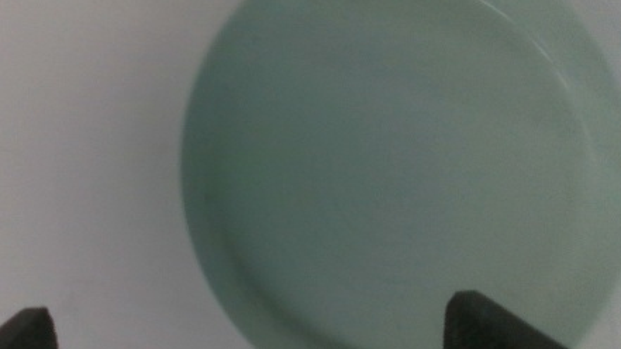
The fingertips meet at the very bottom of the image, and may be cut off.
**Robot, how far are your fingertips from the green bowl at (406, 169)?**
162 mm.

